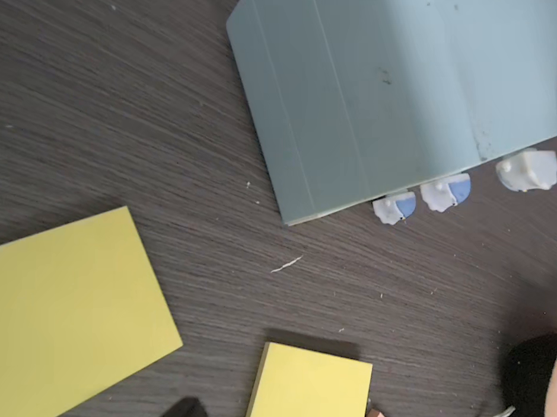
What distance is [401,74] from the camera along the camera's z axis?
144 mm

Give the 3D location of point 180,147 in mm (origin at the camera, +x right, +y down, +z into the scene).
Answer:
(-54, -35, 265)

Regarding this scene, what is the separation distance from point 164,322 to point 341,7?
176 mm

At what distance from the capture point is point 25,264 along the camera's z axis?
0.728 ft

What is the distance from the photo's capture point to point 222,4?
0.953ft

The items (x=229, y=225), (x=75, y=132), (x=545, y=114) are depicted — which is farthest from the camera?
(x=229, y=225)

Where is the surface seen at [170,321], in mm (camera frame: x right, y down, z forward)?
(-53, 56, 240)

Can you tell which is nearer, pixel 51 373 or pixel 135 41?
pixel 51 373

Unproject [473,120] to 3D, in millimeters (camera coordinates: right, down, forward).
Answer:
(73, -31, 136)

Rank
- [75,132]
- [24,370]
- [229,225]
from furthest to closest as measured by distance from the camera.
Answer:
[229,225], [75,132], [24,370]

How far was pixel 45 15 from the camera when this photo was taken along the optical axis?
0.248 meters

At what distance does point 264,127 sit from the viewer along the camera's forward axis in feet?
0.867

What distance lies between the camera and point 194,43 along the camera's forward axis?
278mm

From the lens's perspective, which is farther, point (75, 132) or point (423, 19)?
point (75, 132)

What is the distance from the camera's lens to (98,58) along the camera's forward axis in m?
0.255

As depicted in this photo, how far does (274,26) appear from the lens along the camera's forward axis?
22.1cm

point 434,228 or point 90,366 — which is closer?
point 90,366

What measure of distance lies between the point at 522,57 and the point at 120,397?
0.832 ft

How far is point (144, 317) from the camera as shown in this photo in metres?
0.236

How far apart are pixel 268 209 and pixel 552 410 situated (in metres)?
0.269

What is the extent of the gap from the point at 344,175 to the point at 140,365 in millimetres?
139

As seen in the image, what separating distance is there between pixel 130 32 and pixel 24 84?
60 millimetres

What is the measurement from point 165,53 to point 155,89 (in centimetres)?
2.4
